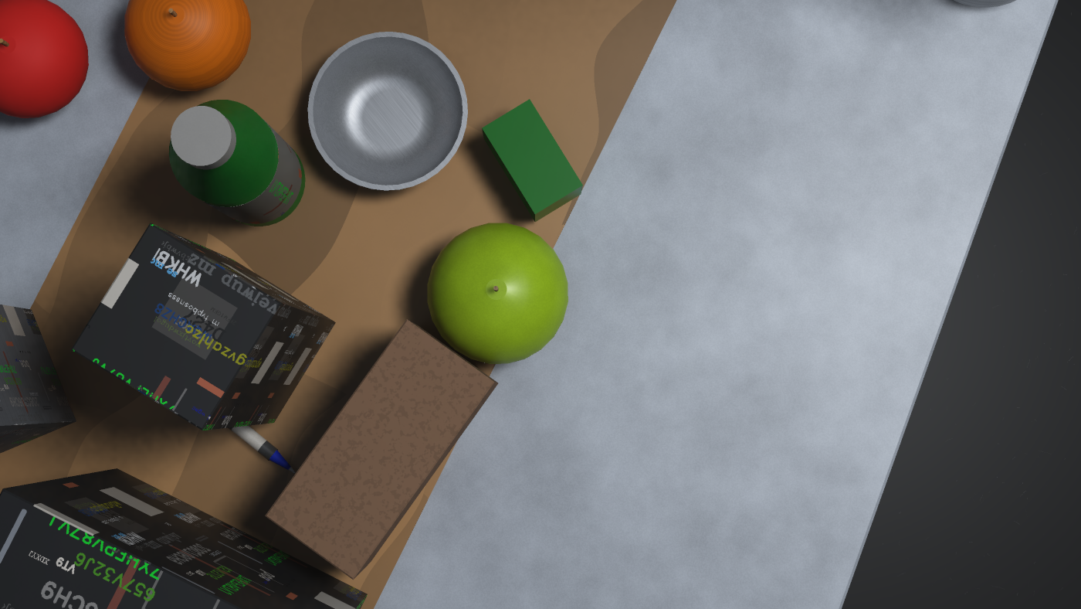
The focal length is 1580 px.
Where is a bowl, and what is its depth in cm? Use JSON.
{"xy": [388, 110], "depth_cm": 94.5}
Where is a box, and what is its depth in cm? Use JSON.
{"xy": [381, 449], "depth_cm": 84.7}
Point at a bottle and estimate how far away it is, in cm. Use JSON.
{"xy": [235, 162], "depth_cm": 80.5}
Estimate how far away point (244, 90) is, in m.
0.949
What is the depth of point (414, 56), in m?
0.934
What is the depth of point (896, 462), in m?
1.665
